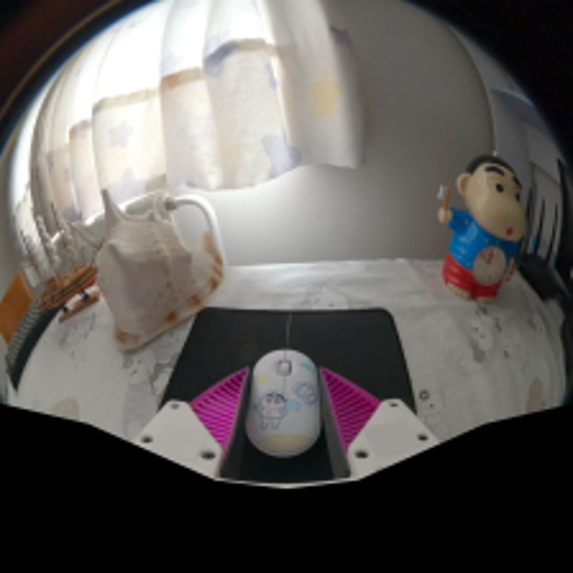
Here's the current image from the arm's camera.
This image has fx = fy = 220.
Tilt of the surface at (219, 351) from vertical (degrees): 89
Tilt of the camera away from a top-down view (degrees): 51
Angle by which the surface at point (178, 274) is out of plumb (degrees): 3
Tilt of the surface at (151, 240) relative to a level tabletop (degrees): 52
